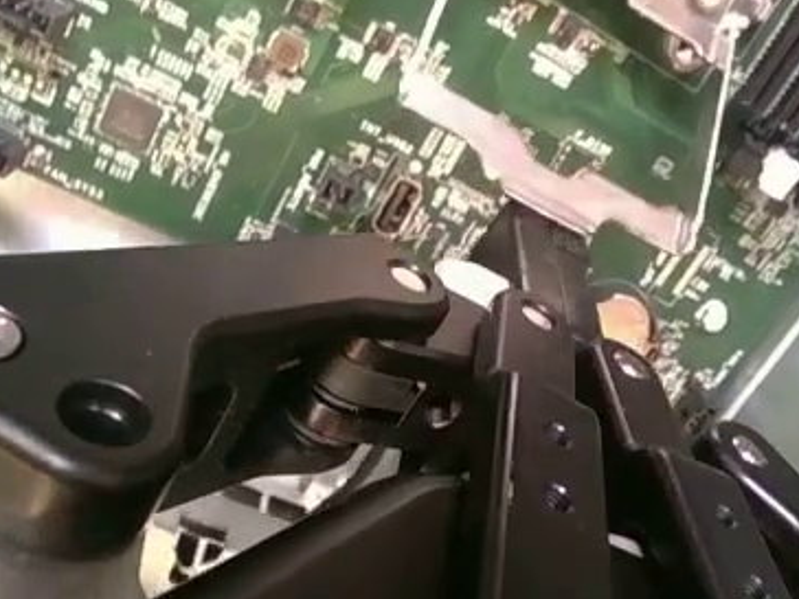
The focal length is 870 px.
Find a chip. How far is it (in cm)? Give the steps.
Location: (132, 117)
Edge pixels: (105, 108), (154, 132)
Span in pixels = √((154 − 105)² + (132 − 108)²) = 55 px
True span ≈ 1.1 cm
Distance = focal length × true span / span in pixels = 870 × 1.1 / 55 = 17.4 cm
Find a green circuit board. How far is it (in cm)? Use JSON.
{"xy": [214, 99], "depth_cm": 18.8}
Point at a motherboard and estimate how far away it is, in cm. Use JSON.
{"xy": [253, 7], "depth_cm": 18.0}
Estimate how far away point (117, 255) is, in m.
0.084
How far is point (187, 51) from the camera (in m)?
0.183
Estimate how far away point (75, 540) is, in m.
0.064
